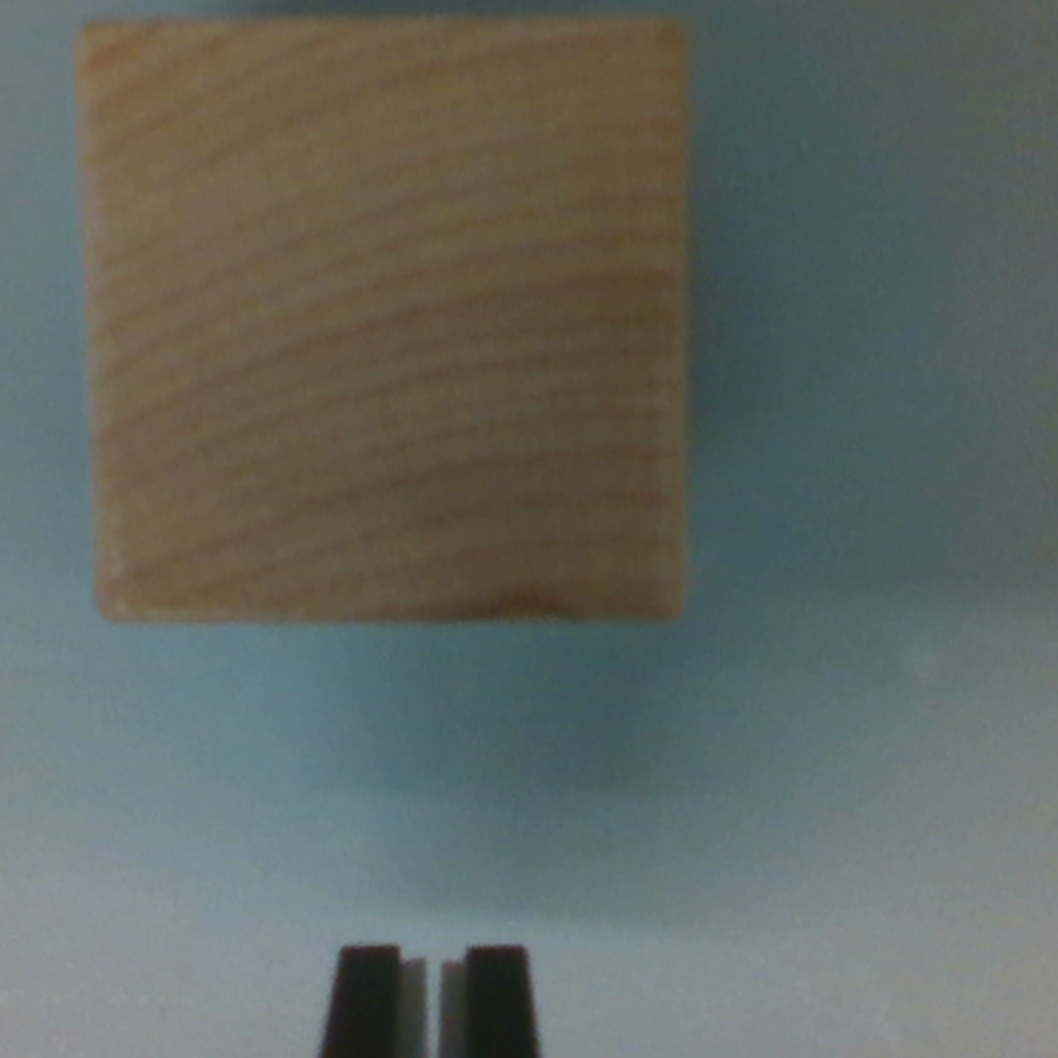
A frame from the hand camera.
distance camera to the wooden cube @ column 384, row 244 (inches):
4.9
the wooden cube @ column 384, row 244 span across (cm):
4.3
